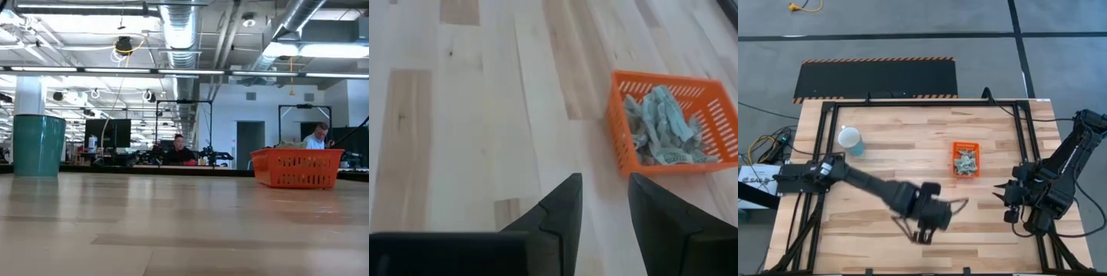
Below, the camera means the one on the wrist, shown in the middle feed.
1. The orange tray @ [735, 145] right of the gripper? Format: JSON
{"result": true}
2. How far left or right of the fingertips is the packets @ [662, 126]? Give it in m. Format: JSON Count right as positive.
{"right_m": 0.071}
